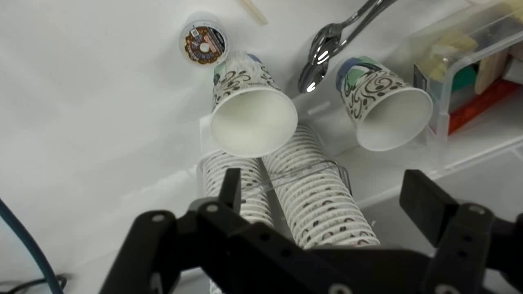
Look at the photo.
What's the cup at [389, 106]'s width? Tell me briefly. About 3.2 in across.
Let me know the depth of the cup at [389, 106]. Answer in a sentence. The camera is 13.6 in from the cup at [389, 106].
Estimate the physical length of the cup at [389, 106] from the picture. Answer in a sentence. It measures roughly 4.6 in.
